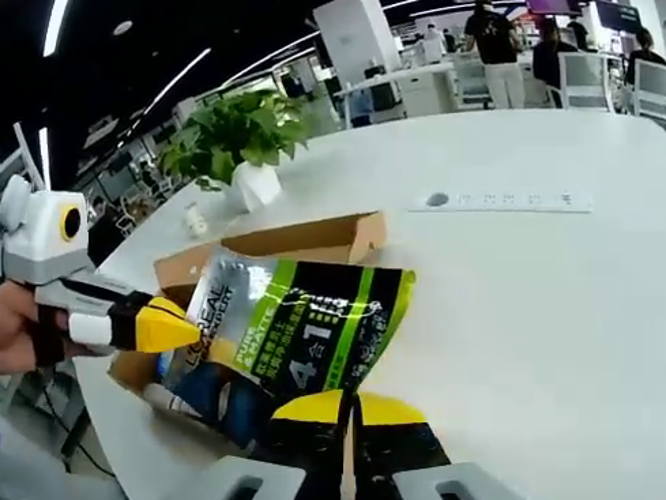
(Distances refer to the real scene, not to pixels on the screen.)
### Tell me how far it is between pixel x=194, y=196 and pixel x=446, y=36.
20.4 feet.

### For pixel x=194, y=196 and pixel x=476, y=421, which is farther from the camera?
Pixel x=194, y=196.

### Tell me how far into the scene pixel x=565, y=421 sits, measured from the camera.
0.4 feet.

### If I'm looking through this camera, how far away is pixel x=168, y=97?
16.0 feet.

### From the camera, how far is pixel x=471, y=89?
7.7 feet.

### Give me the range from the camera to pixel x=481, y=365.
0.7 feet.

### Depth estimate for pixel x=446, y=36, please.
14.9 feet.

